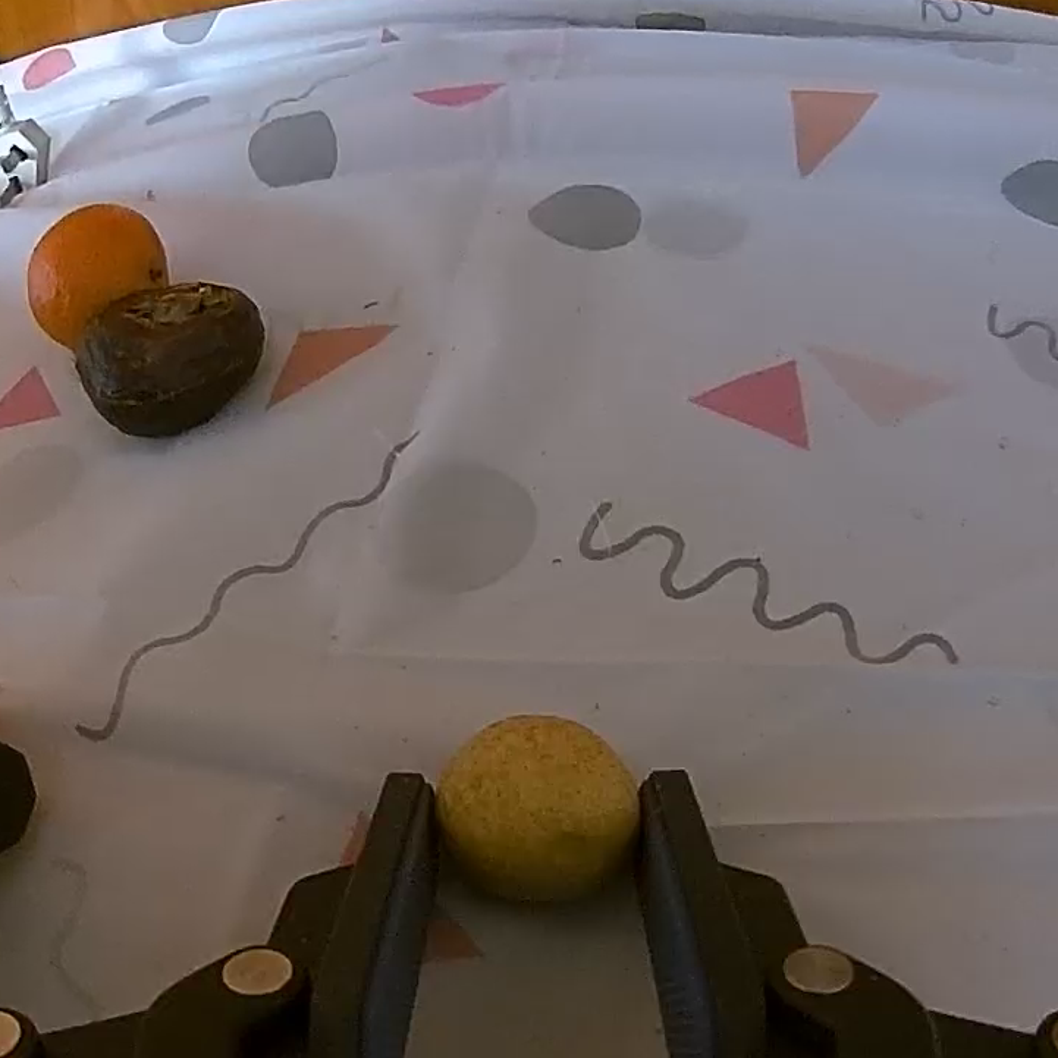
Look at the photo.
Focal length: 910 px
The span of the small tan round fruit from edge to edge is 2.6cm.
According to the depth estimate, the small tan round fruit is 10.8cm from the camera.
